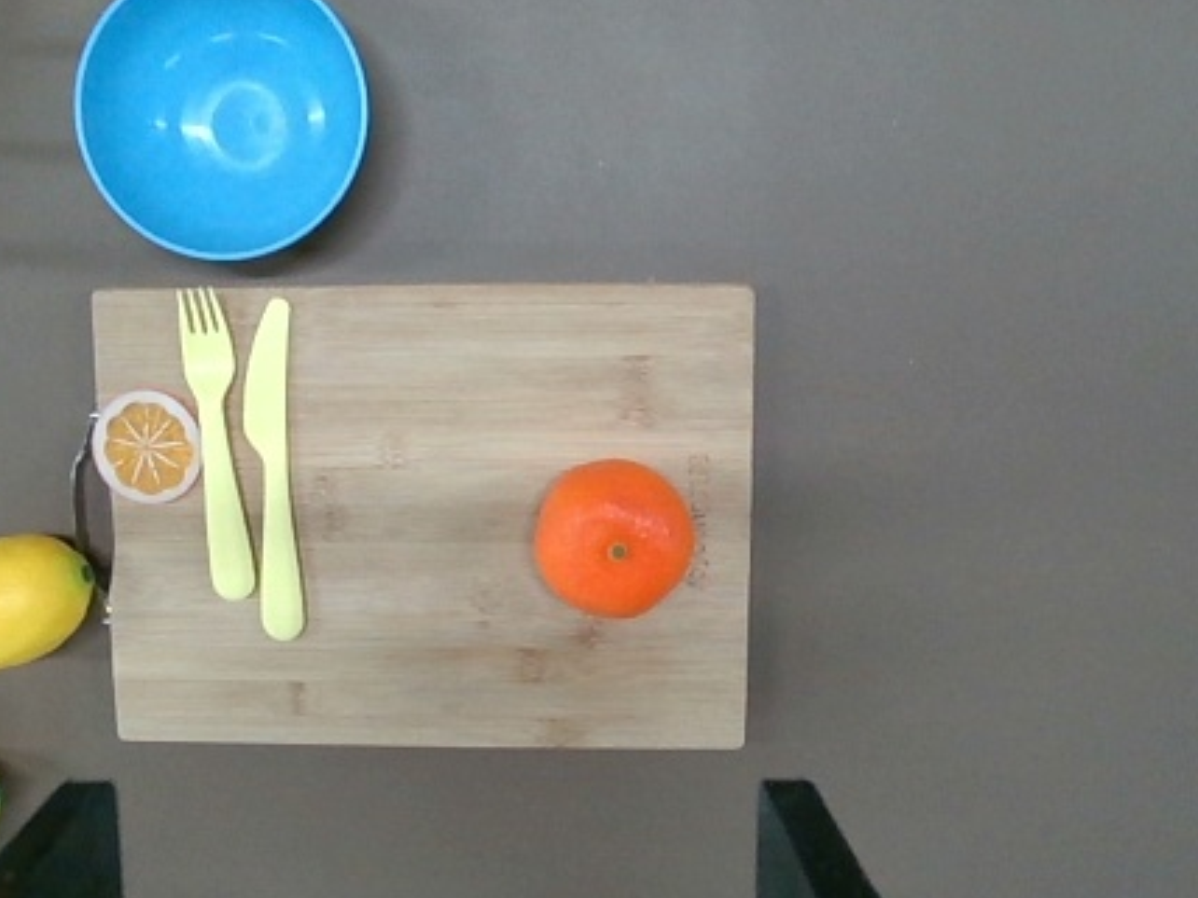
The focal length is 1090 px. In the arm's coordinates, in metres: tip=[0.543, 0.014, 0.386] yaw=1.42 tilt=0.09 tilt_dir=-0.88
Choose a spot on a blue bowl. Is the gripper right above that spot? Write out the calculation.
Blue bowl: at (216, 96)
Going straight down, the gripper lands at: (533, 404)
Offset right in the picture ≈ -0.151 m
Offset up in the picture ≈ 0.152 m
Picture right, in the arm's axes = (cos(yaw), sin(yaw)) = (cos(1.42), sin(1.42)) = (0.150, 0.989)
Picture up, in the arm's axes = (-sin(yaw), cos(yaw)) = (-0.989, 0.150)
Move = offset right * picture right + offset up * picture up = -0.151 * (0.150, 0.989) + 0.152 * (-0.989, 0.150) = (-0.173, -0.127) m
Goal = tip + move = (0.543, 0.014) + (-0.173, -0.127) = (0.370, -0.113) m
Length of the move = sqrt((-0.173)^2 + (-0.127)^2) = 0.215 m
Lined up (within 0.02 m)? 0.215 >= 0.02, so no
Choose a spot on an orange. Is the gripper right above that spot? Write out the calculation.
Orange: at (617, 530)
Going straight down, the gripper lands at: (533, 404)
Offset right in the picture ≈ 0.039 m
Offset up in the picture ≈ -0.049 m
Picture right, in the arm's axes = (cos(yaw), sin(yaw)) = (cos(1.42), sin(1.42)) = (0.150, 0.989)
Picture up, in the arm's axes = (-sin(yaw), cos(yaw)) = (-0.989, 0.150)
Move = offset right * picture right + offset up * picture up = 0.039 * (0.150, 0.989) + (-0.049) * (-0.989, 0.150) = (0.054, 0.031) m
Goal = tip + move = (0.543, 0.014) + (0.054, 0.031) = (0.597, 0.045) m
Length of the move = sqrt(0.054^2 + 0.031^2) = 0.062 m
Lined up (within 0.02 m)? 0.062 >= 0.02, so no
